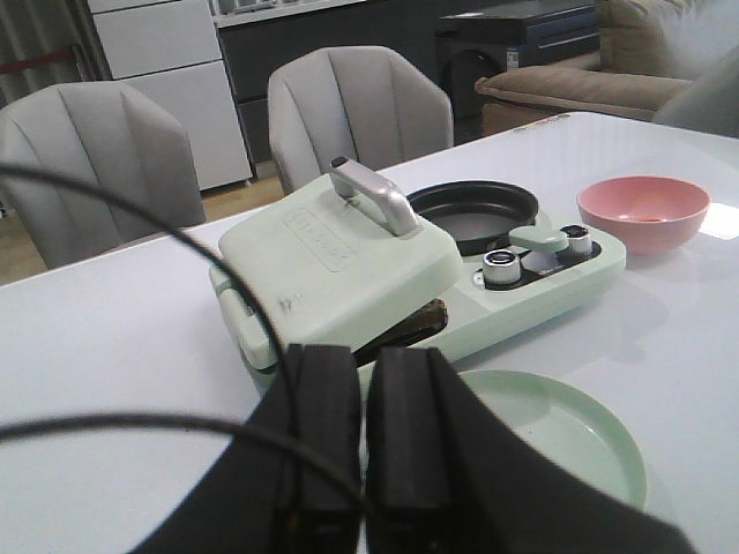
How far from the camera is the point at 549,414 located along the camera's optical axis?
438 mm

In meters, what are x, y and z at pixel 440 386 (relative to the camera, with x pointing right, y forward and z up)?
(0.012, 0.096, -0.023)

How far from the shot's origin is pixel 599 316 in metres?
0.551

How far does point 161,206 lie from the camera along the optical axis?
5.607 feet

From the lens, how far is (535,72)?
1.848m

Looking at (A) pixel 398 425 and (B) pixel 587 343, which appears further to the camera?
(B) pixel 587 343

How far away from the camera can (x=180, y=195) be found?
169.8 centimetres

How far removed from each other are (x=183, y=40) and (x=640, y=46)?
225.5 centimetres

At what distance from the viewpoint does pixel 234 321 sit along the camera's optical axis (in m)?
0.492

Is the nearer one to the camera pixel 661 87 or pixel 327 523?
pixel 327 523

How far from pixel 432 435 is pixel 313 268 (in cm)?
40.0

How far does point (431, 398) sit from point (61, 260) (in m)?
1.665

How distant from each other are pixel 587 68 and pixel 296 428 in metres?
2.124

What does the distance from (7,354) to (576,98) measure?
5.092ft

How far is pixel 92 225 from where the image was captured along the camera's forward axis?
64.06 inches

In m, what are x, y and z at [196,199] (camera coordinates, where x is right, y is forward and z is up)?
(-0.523, 1.709, 0.157)

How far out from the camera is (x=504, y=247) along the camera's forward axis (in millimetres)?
576

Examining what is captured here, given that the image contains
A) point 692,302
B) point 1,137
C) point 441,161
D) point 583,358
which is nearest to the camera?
point 583,358

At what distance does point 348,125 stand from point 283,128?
0.669 ft

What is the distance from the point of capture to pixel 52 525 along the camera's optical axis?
423 millimetres

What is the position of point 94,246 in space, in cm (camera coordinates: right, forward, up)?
(-79.2, 163.4, 1.4)

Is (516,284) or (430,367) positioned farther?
(516,284)

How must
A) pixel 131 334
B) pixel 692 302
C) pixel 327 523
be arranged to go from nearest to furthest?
pixel 327 523, pixel 692 302, pixel 131 334
